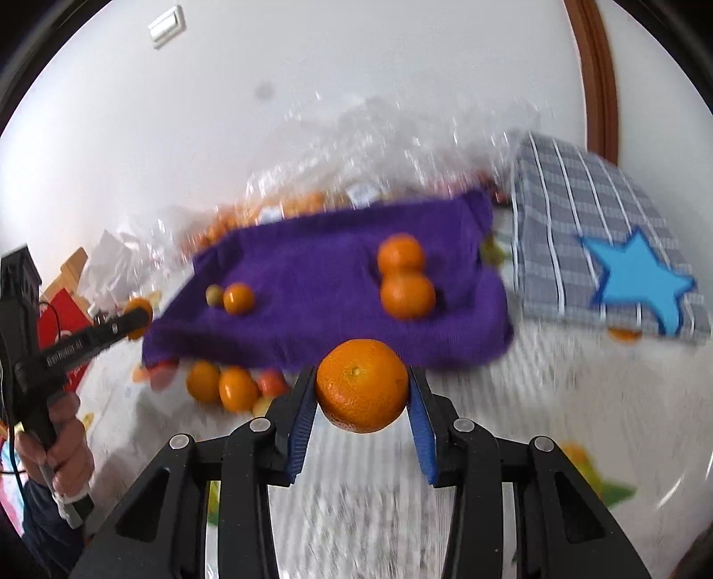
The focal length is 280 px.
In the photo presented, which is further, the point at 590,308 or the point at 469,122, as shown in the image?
the point at 469,122

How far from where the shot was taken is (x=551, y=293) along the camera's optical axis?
17.8 cm

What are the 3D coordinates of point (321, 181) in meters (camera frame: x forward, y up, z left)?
(0.416, 0.197, 0.064)

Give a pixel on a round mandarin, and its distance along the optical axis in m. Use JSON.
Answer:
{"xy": [362, 385], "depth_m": 0.099}

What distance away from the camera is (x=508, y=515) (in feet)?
0.32

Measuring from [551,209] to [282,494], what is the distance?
0.37m

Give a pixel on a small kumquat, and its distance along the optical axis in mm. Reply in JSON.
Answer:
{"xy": [239, 298], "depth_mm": 261}

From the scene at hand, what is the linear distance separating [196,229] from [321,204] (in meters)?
0.24

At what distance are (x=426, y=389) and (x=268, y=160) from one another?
0.48 m

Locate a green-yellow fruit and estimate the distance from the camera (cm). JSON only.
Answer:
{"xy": [214, 295], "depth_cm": 28.8}

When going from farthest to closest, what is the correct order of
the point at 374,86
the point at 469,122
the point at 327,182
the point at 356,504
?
the point at 327,182 → the point at 374,86 → the point at 469,122 → the point at 356,504

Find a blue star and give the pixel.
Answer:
(602, 249)

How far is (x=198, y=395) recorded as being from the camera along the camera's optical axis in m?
0.18

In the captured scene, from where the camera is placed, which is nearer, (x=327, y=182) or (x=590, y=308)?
(x=590, y=308)

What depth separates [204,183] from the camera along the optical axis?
0.47 meters

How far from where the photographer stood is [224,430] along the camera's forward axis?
0.18m

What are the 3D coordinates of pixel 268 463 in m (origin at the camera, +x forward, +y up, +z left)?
(0.063, -0.045, 0.025)

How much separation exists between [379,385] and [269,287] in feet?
0.77

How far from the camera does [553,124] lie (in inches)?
10.98

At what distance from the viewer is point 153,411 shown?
0.654ft

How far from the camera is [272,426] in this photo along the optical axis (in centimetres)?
7.5
